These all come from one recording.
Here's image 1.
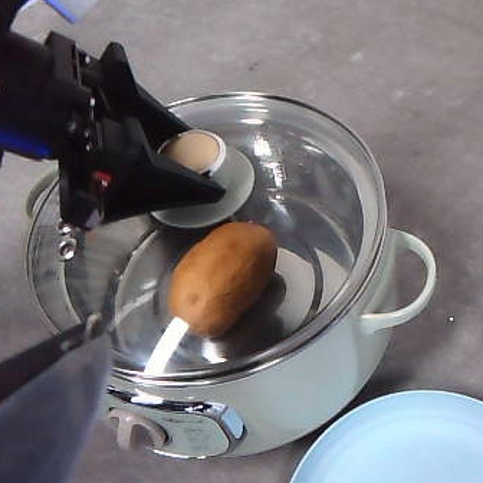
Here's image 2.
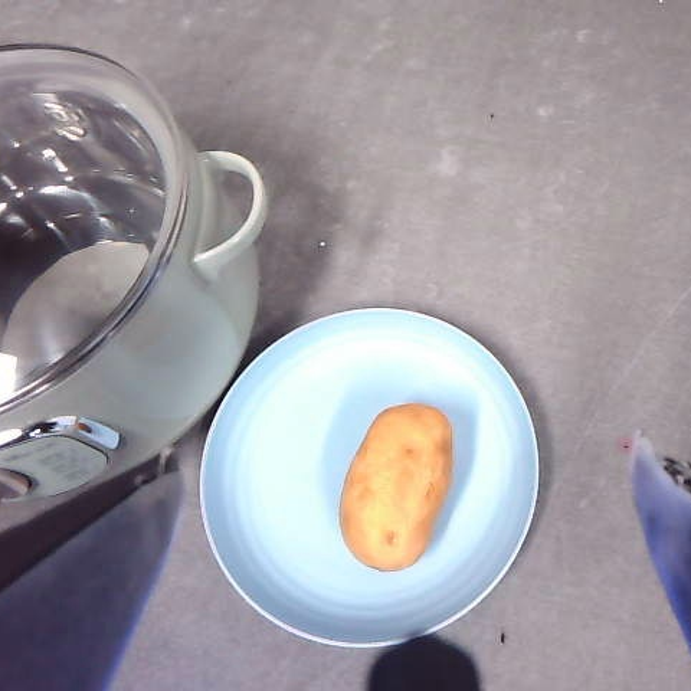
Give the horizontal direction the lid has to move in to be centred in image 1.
left
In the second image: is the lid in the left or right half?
left
